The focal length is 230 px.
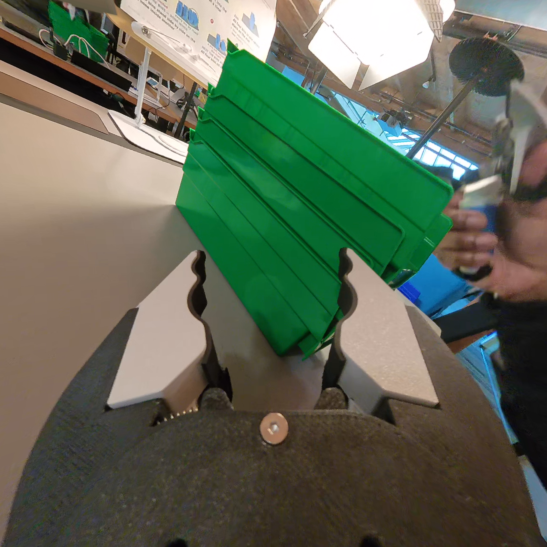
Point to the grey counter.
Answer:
[74, 207]

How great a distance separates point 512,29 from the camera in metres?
2.596

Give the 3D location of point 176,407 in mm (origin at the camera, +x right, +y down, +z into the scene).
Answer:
(-27, 37, 64)

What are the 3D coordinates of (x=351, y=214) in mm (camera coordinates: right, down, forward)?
(58, -44, 171)

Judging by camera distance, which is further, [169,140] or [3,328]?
[169,140]

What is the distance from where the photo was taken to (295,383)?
211 millimetres

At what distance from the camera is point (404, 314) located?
8.5 centimetres

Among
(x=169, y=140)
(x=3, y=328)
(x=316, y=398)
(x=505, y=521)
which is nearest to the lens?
(x=505, y=521)

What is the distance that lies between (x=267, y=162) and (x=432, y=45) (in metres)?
5.657

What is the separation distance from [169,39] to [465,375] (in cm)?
65.2

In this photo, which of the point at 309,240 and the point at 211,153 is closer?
the point at 309,240

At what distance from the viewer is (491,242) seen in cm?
22.2

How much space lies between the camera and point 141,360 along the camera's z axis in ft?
0.226

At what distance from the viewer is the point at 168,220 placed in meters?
0.296

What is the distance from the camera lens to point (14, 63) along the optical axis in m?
1.067

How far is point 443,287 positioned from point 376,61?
2.541 feet

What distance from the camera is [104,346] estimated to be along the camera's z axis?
2.89 inches

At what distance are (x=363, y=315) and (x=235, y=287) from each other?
0.616 ft
